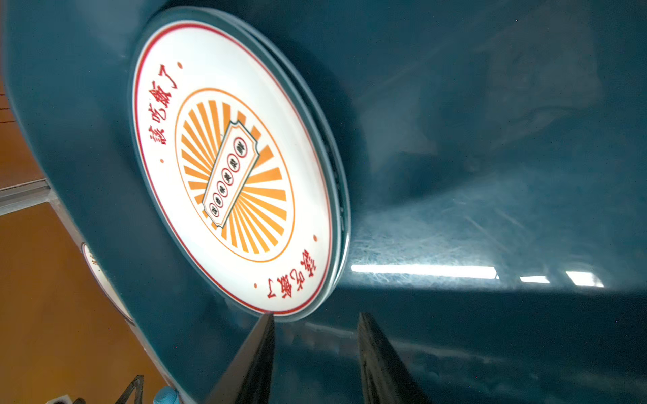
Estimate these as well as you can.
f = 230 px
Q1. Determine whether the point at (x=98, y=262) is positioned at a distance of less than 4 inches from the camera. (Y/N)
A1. N

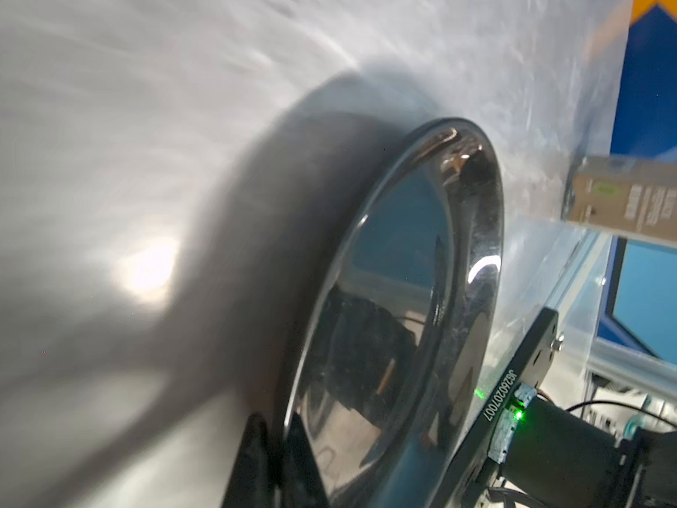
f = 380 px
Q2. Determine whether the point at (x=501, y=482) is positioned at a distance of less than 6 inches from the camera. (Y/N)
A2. N

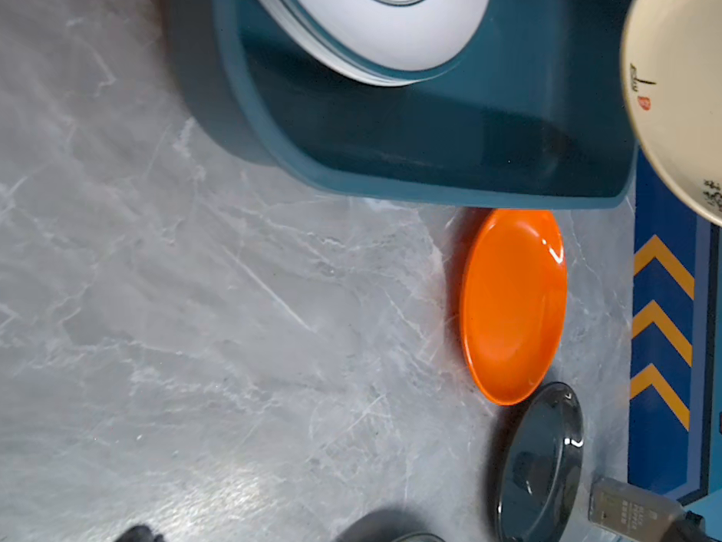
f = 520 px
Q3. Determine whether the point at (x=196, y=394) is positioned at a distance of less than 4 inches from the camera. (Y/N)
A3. N

